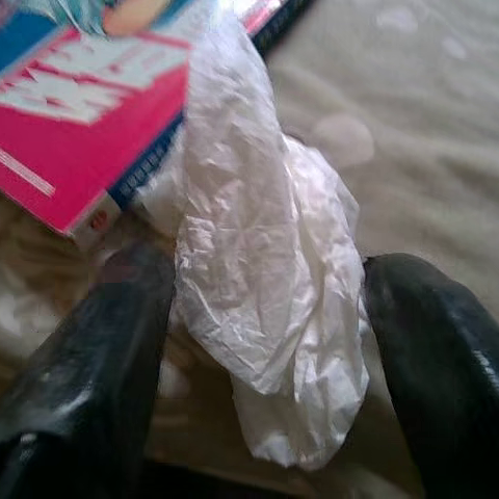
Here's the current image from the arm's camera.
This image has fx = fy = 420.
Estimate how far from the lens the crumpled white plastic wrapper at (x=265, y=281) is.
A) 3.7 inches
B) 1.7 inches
A

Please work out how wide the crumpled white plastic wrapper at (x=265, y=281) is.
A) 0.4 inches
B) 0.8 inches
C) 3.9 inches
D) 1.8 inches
D

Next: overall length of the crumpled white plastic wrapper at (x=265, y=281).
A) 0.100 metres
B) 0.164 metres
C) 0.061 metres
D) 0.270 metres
A

